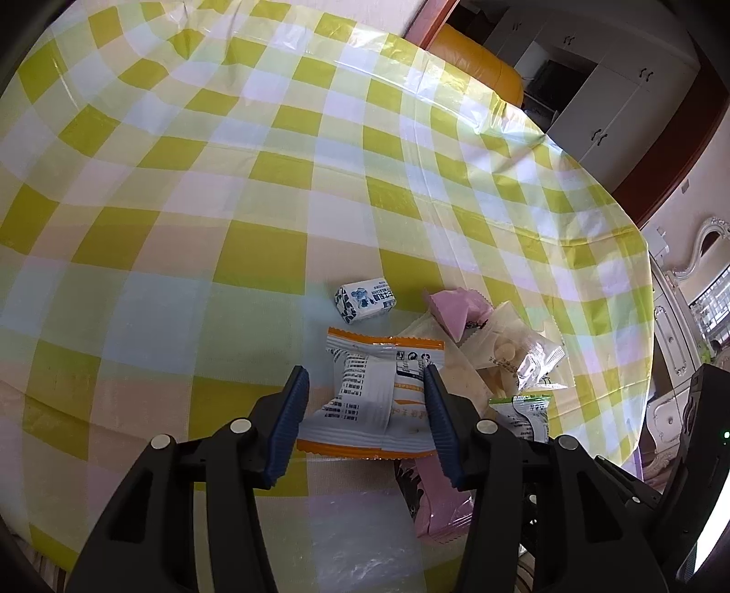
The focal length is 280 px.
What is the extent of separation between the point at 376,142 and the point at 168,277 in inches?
11.60

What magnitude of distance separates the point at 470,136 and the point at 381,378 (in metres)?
0.479

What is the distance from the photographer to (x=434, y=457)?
4.03 inches

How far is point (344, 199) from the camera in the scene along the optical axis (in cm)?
23.8

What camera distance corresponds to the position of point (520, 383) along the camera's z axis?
158 mm

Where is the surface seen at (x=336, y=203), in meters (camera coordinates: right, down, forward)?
(-0.026, -0.087, 0.232)

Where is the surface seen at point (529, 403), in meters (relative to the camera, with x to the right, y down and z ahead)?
(0.108, 0.066, 0.156)

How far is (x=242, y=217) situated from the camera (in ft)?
0.593

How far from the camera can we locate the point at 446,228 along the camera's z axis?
28.2cm

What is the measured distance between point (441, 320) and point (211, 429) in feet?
0.468

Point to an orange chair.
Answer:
(479, 68)

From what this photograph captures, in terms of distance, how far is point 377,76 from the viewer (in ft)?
1.099

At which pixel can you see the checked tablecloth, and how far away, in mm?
(227, 182), 194 mm

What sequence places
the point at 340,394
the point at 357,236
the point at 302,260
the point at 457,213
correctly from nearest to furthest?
the point at 340,394 < the point at 302,260 < the point at 357,236 < the point at 457,213

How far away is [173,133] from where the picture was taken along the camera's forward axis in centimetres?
19.5

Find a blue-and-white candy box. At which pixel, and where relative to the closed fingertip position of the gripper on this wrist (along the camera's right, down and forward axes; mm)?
[365,300], offset (0, -37, 34)

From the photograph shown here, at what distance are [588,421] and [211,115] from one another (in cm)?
54.0

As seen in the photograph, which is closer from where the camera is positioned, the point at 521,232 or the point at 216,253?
the point at 216,253

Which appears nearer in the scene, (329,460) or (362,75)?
(329,460)

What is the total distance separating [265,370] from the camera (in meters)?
0.134
